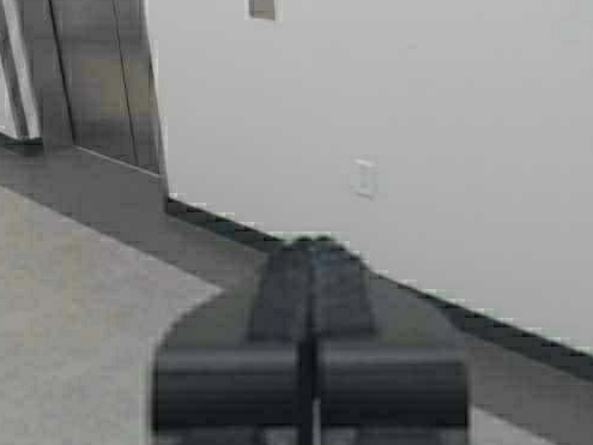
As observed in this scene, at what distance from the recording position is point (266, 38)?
98.49 inches

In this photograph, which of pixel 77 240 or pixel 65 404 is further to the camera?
pixel 77 240

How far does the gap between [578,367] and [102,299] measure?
150.0 cm

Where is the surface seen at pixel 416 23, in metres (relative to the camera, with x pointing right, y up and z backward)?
(0.327, 0.547, -2.087)

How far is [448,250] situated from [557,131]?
520 mm

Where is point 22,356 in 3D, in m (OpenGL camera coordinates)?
(-0.792, -0.389, -2.266)

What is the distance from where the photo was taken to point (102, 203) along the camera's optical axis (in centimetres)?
333.9

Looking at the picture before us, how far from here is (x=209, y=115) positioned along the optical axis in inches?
111.15

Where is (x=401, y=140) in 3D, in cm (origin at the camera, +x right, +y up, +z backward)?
(30.9, 24.0, -225.1)

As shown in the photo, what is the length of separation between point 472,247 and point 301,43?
830 millimetres

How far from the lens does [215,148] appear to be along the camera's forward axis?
112.61 inches

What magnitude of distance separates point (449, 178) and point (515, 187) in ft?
0.682

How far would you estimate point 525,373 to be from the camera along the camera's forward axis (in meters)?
2.074

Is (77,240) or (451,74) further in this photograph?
(77,240)

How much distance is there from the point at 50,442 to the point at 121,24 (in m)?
2.105

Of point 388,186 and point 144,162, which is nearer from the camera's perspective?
point 388,186

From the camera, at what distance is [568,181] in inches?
75.76

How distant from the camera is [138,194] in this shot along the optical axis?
3417mm

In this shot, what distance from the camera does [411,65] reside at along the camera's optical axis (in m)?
2.145

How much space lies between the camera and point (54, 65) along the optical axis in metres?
3.883

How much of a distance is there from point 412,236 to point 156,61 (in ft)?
4.106
